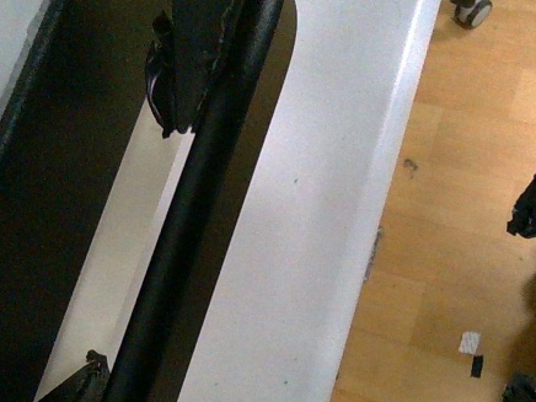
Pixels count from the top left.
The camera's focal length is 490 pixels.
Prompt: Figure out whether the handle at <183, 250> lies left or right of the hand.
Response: left

